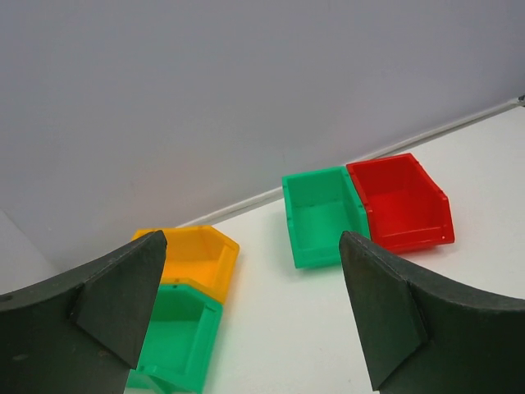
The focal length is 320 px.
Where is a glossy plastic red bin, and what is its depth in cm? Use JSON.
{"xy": [407, 207], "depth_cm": 57.7}
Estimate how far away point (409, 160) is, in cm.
56.7
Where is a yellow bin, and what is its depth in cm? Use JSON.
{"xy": [201, 254], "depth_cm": 56.9}
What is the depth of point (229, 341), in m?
0.448
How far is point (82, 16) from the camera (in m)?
0.453
